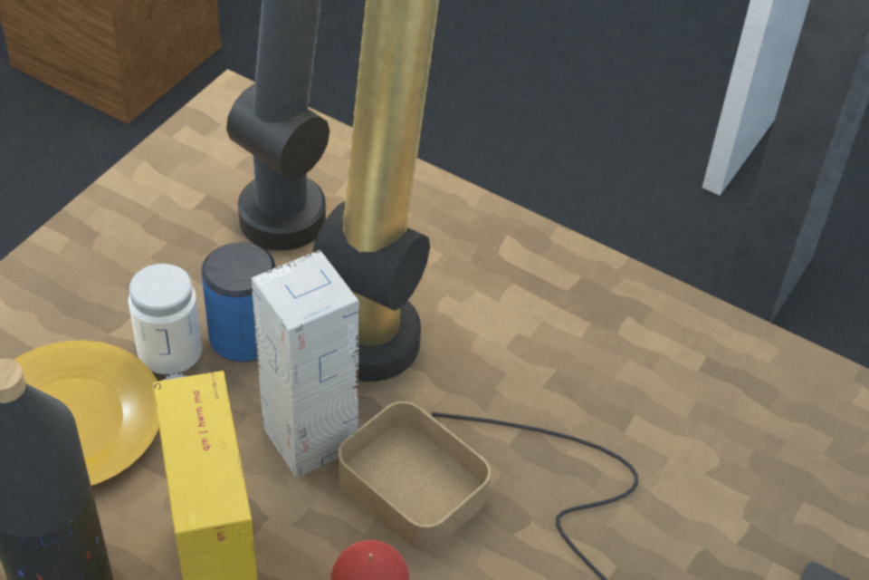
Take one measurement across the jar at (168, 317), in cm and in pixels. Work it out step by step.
Real size ~ 6.5 cm
Endpoints: (132, 324), (197, 313)
Size in pixels = sqrt((197 - 132)**2 + (324 - 313)**2) = 66 px
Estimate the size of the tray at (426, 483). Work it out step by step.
Real size ~ 13.9 cm
Endpoints: (360, 427), (467, 519)
Size in pixels = sqrt((467 - 360)**2 + (519 - 427)**2) = 141 px
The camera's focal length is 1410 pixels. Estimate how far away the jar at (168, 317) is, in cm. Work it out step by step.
Depth = focal length * real size / size in pixels = 1410 * 6.5 / 66 = 138.9 cm
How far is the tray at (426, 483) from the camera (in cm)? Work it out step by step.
Depth = focal length * real size / size in pixels = 1410 * 13.9 / 141 = 139.0 cm
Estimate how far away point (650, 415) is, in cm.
144.3
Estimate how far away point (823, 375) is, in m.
1.488
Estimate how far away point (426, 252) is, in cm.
139.4
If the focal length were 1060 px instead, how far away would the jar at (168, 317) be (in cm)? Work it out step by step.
Depth = focal length * real size / size in pixels = 1060 * 6.5 / 66 = 104.4 cm
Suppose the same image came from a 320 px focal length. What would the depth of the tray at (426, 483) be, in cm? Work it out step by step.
Depth = focal length * real size / size in pixels = 320 * 13.9 / 141 = 31.5 cm
